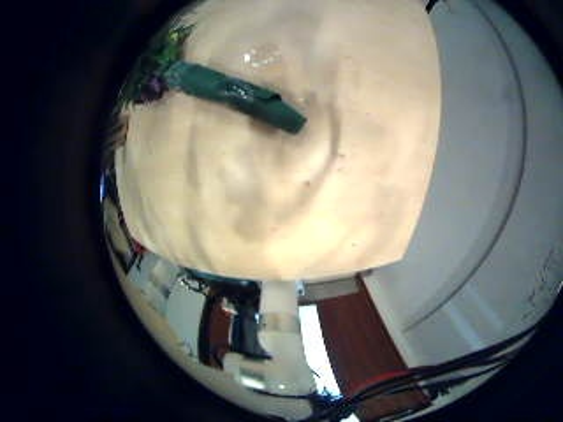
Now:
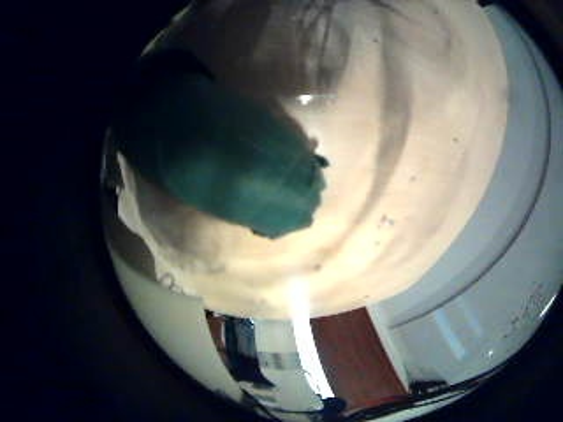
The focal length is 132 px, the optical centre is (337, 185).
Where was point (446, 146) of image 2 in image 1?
[360, 121]
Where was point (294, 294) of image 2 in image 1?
[297, 213]
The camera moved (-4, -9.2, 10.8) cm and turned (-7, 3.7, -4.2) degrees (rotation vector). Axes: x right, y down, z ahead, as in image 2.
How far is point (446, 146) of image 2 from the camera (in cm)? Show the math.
In image 1: (360, 121)
Lens distortion: too large to triangulate
Depth ~ 6.8 cm
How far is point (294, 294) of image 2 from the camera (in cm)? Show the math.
In image 1: (297, 213)
Lens distortion: too large to triangulate
Depth ~ 10.3 cm
